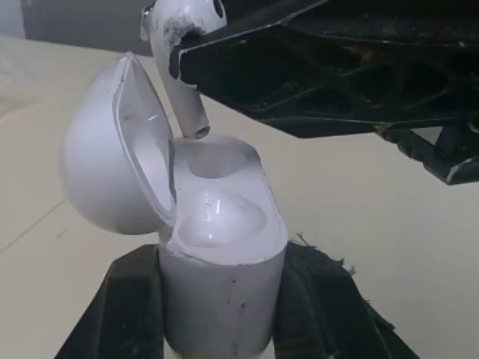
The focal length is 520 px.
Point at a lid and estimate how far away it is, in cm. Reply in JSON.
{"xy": [116, 154], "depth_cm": 7.4}
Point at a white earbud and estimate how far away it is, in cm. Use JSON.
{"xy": [189, 8], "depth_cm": 8.6}
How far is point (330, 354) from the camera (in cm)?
6.3
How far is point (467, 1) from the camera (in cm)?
9.4
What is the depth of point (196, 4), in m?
0.086
